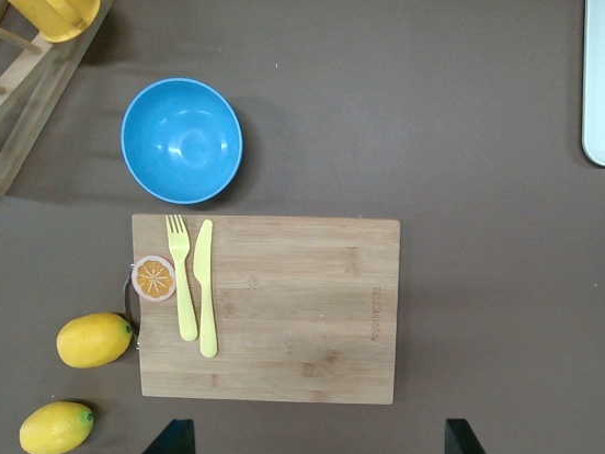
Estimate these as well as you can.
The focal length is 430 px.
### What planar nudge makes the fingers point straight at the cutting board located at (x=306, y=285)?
left by 4.1 cm, up by 0.9 cm

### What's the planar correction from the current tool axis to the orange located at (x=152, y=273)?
left by 23.2 cm, up by 2.4 cm

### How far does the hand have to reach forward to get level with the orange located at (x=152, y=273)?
36.3 cm

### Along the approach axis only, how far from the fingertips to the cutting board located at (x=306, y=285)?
36.3 cm

